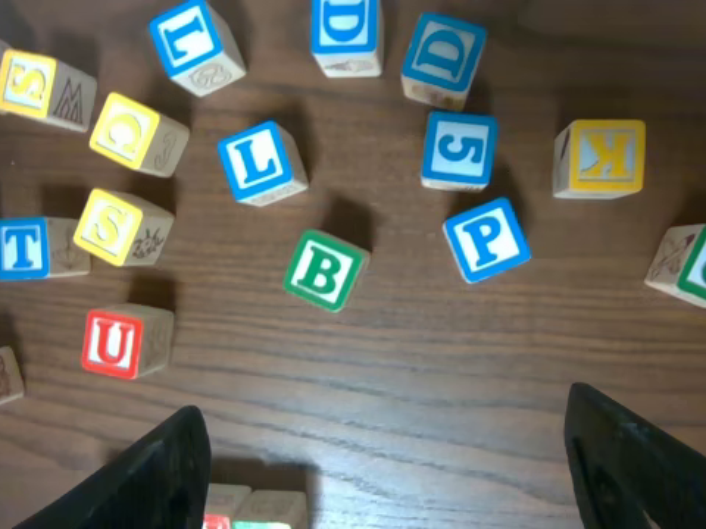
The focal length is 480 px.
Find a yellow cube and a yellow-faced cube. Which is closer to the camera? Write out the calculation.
Yellow cube: at (122, 228), depth: about 23.2 cm
Yellow-faced cube: at (600, 144), depth: about 20.2 cm
Comparison: 20.2 < 23.2
Answer: yellow-faced cube
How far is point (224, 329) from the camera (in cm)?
25.7
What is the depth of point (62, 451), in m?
0.272
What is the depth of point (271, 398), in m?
0.255
